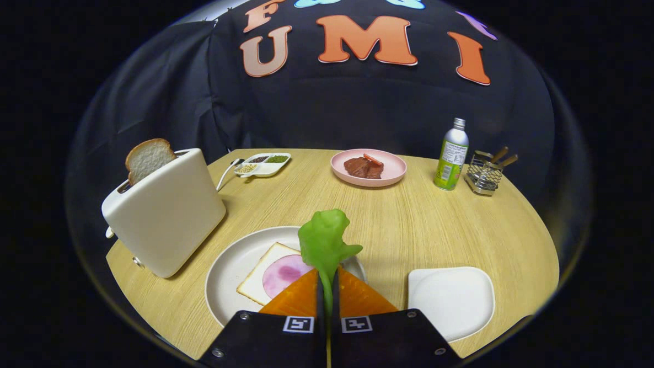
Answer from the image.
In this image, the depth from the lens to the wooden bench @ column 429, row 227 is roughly 28 cm.
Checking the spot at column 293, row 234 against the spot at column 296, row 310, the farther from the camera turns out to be the spot at column 293, row 234.
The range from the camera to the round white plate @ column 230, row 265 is 20 cm.
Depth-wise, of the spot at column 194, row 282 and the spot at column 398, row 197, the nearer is the spot at column 194, row 282.
